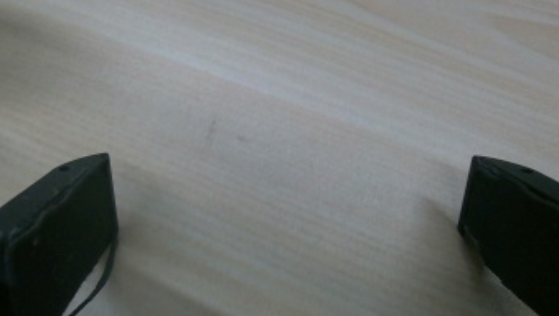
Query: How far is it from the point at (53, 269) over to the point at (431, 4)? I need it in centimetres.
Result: Best guess: 14.9 cm.
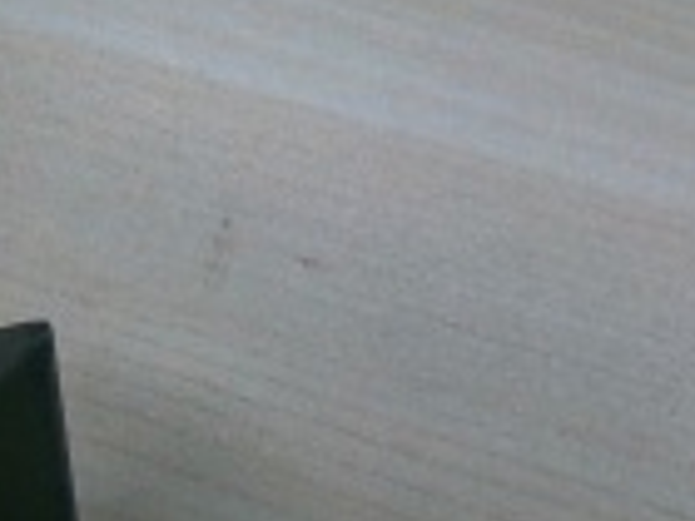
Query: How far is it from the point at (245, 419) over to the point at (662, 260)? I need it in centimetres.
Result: Best guess: 4.5 cm.
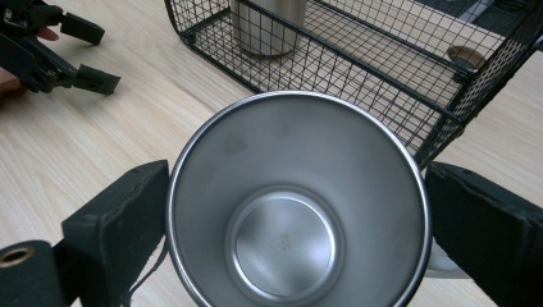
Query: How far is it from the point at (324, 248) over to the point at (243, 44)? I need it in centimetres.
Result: Best guess: 28.9 cm.
